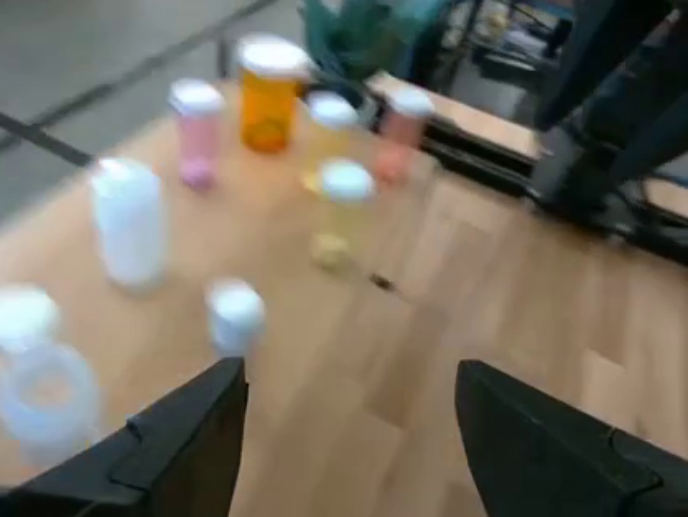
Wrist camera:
Supposing the image were spun a quarter turn four times, would the white bottle located at x=129, y=195 lie to the right or left of the yellow bottle located at x=333, y=114?
Answer: left
If the white bottle located at x=129, y=195 gets towed away from the middle of the image, which side goes first, right or left?
Answer: left
If the robot pushed the yellow bottle located at x=333, y=114 sideways toward the pink bottle located at x=198, y=101, would it push to the left or right, as seen by the camera?
Answer: left
To move the pink bottle located at x=198, y=101 away from the middle of the image, do I slide it left or right?
Answer: left
